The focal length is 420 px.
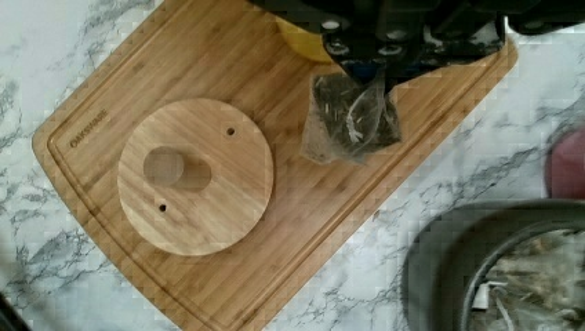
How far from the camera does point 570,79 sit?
410 mm

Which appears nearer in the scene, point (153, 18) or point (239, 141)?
point (239, 141)

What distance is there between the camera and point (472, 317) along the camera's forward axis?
25.3cm

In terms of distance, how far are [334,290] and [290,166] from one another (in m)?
0.12

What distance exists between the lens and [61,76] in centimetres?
45.2

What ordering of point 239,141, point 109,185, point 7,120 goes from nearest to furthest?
point 239,141, point 109,185, point 7,120

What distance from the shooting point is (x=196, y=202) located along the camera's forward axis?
1.231 feet

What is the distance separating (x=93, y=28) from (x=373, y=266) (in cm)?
38.1

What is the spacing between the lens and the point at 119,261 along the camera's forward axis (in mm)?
402

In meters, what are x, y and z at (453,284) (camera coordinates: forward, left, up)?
(0.261, -0.094, -0.075)

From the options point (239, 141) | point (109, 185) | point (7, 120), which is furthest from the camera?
point (7, 120)

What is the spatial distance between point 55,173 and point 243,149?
0.650 feet

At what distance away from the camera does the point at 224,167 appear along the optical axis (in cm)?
37.8

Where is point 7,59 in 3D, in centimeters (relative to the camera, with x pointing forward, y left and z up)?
(46.2, 31.7, 11.0)

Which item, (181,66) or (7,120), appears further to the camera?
(7,120)

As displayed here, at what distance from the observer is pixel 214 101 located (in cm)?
38.8

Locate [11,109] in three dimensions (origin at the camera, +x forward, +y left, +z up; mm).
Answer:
(453, 305, 55)

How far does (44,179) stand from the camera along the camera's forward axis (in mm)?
438

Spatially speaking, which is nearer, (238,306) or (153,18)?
(238,306)

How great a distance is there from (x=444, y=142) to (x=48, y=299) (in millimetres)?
415

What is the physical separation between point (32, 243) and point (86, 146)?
0.11 meters

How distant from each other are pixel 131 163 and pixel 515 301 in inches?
12.61

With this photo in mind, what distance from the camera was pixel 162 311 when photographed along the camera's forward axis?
39.1cm
